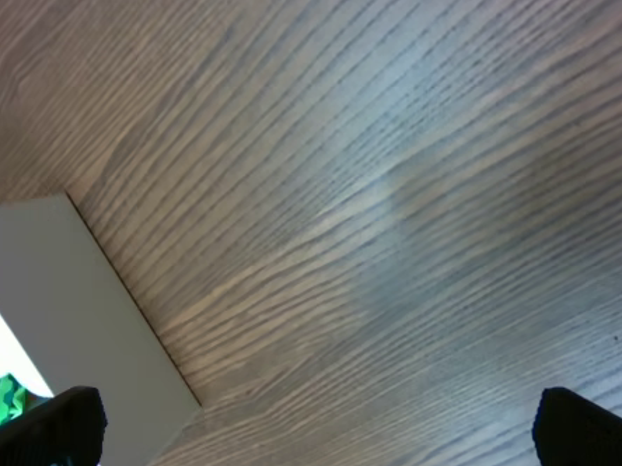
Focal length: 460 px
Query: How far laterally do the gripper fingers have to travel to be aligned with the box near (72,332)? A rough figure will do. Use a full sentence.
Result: Lining my fingers up with the box near (72,332) takes a sideways move of 6 in left.
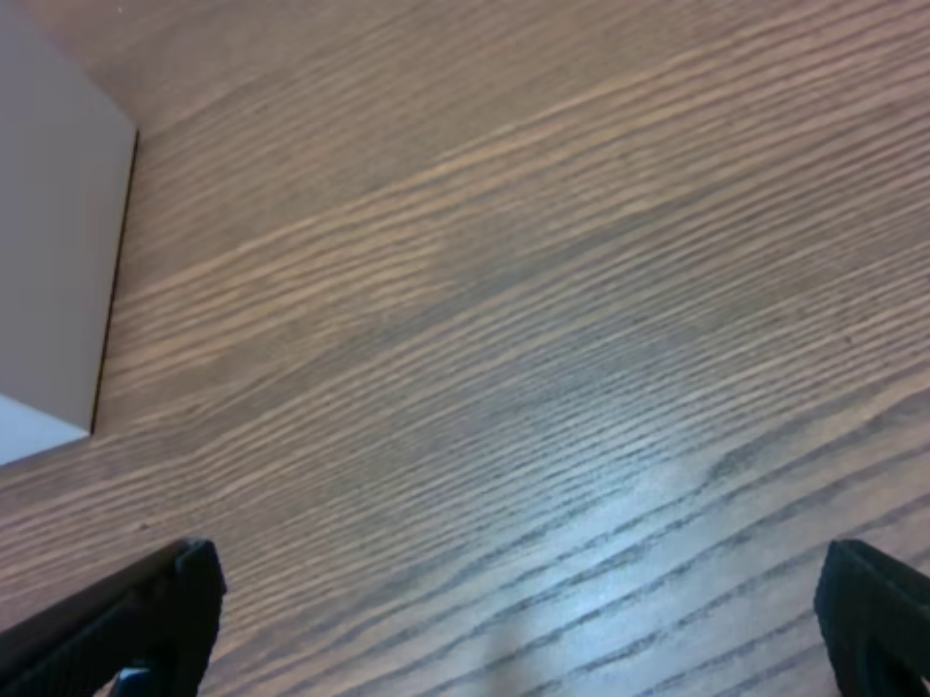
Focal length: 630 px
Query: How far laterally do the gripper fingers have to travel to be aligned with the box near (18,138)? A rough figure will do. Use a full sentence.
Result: Lining my fingers up with the box near (18,138) takes a sideways move of 8 in left.
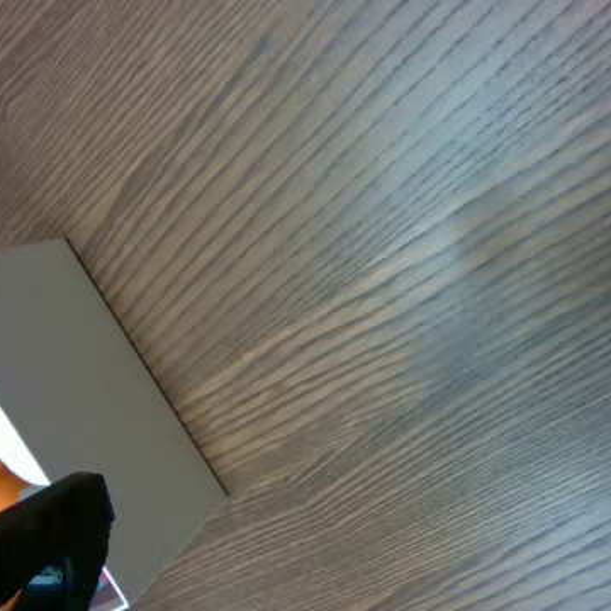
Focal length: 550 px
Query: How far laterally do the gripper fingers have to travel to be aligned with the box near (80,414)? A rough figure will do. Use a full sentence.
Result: Lining my fingers up with the box near (80,414) takes a sideways move of 6 in left.
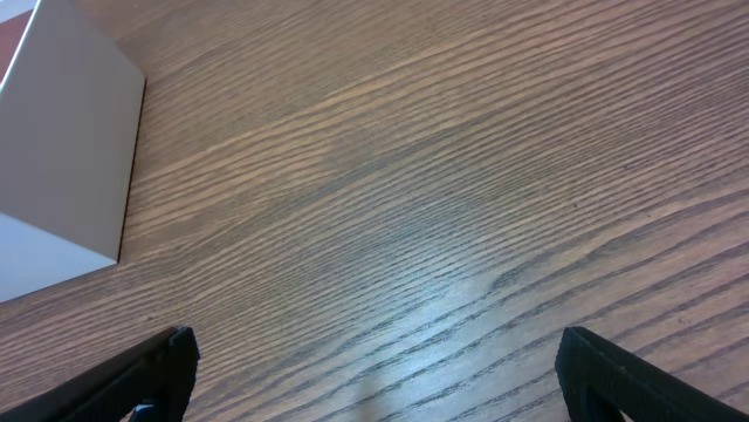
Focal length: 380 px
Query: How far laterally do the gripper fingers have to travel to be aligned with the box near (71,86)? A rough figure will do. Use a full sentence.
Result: Lining my fingers up with the box near (71,86) takes a sideways move of 8 in left.
